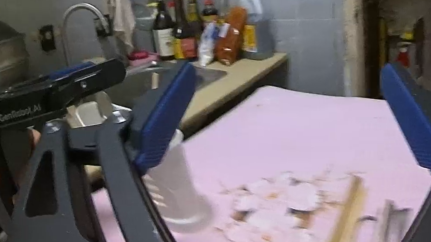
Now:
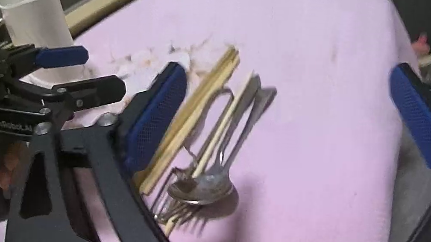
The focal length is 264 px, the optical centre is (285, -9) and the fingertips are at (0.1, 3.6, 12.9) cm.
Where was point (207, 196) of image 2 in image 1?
out of view
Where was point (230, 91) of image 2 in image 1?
[372, 218]
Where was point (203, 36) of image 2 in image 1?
[322, 165]
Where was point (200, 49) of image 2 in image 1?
[324, 180]
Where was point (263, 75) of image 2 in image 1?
[397, 200]
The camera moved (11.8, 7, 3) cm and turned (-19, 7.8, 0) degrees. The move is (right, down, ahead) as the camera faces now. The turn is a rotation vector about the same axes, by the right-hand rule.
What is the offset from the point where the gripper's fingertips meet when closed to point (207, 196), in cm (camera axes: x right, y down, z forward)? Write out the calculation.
Match in image 1: out of view, so can't triangulate
Estimated depth ≈ 12.6 cm
Right of the camera ≈ -5.0 cm
Down from the camera ≈ 13.3 cm
Offset = (right, down, depth) − fingertips = (-5.0, 13.3, 12.6) − (0.1, 3.6, 12.9) = (-5.1, 9.7, -0.3) cm
Between the fingers? no
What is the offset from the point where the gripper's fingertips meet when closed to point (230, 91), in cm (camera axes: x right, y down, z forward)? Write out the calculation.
Match in image 1: (372, 218)
Lens distortion: too large to triangulate
Estimated depth ≈ 25.1 cm
Right of the camera ≈ -5.6 cm
Down from the camera ≈ 10.2 cm
Offset = (right, down, depth) − fingertips = (-5.6, 10.2, 25.1) − (0.1, 3.6, 12.9) = (-5.7, 6.6, 12.2) cm
Between the fingers? no
